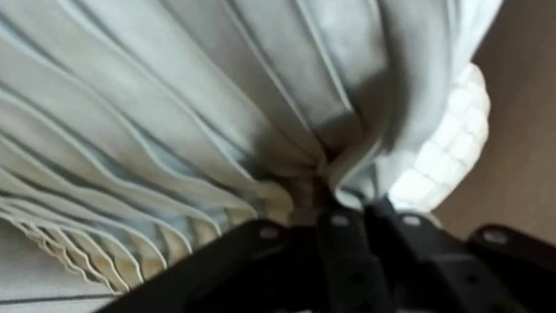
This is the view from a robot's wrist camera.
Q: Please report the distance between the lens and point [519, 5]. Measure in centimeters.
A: Approximately 30.9 cm
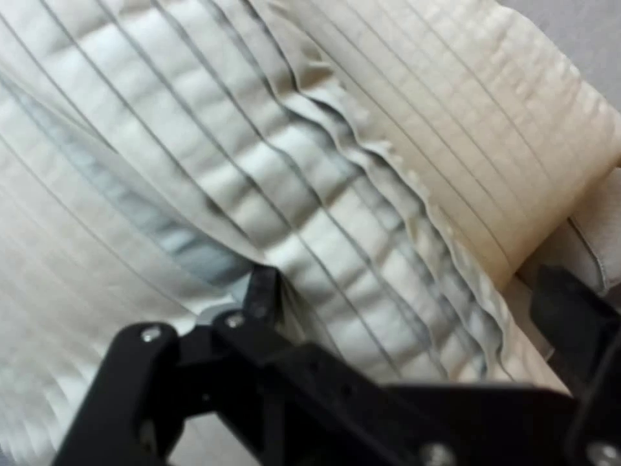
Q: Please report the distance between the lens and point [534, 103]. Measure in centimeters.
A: Approximately 29.7 cm
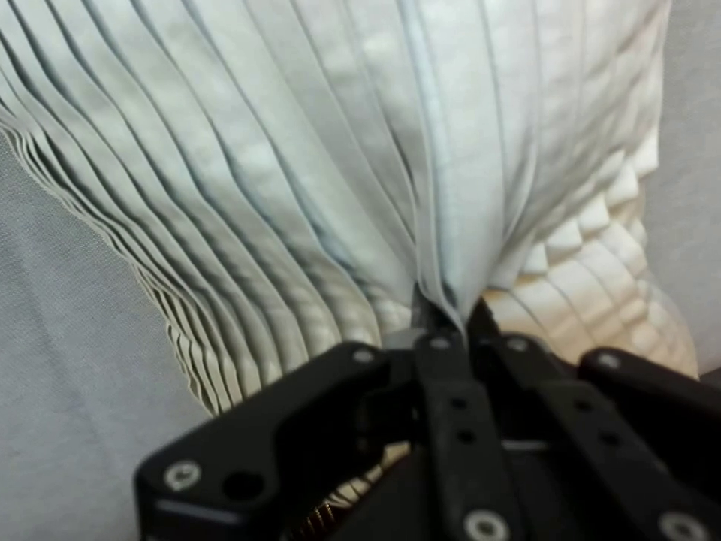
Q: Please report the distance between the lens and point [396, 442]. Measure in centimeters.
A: Approximately 12.7 cm
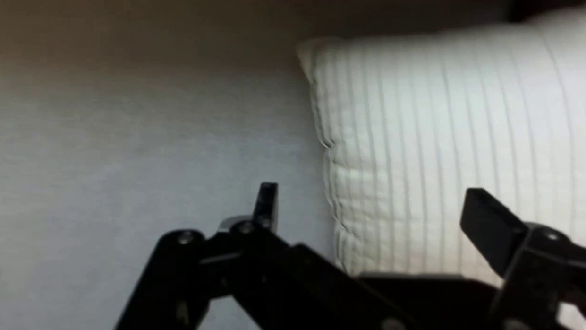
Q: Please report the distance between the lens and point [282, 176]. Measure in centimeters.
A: Approximately 40.3 cm
